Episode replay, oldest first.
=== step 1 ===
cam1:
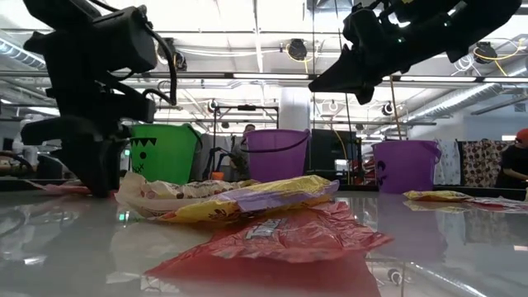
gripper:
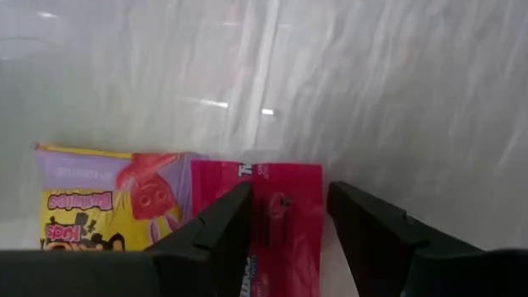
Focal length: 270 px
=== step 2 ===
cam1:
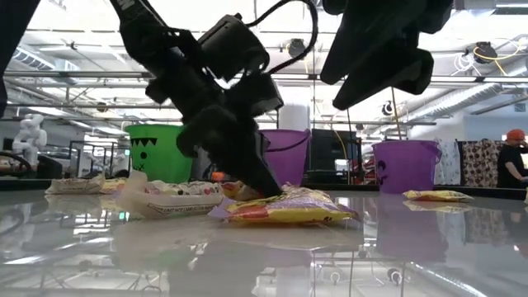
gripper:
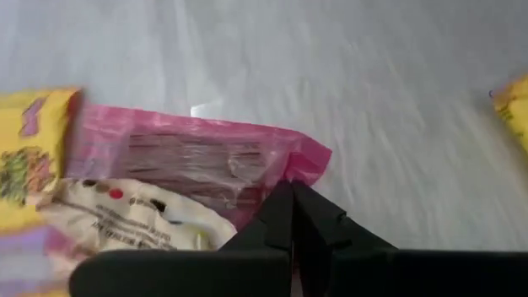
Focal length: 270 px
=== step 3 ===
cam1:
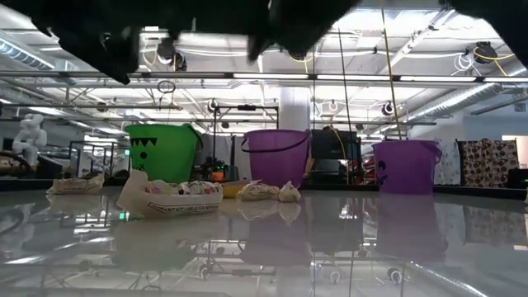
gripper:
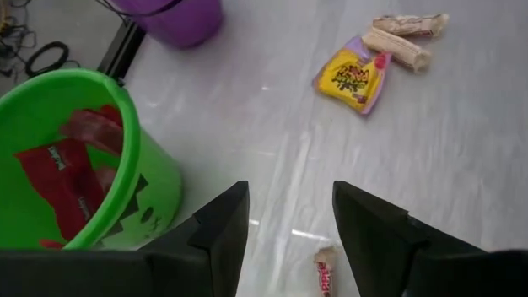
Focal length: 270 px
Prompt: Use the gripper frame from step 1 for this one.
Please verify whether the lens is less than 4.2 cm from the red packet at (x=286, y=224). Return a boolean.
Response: False

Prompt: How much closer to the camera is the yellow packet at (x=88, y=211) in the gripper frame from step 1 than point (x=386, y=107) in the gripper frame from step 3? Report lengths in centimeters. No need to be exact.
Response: 20 cm

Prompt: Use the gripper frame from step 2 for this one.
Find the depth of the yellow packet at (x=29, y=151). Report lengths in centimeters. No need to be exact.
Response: Roughly 11 cm

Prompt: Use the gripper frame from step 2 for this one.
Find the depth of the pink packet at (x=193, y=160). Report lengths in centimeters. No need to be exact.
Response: Roughly 12 cm

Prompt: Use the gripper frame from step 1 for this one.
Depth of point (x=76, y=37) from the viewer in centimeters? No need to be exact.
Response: Roughly 11 cm

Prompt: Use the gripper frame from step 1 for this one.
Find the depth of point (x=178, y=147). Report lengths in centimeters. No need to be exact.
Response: Roughly 11 cm

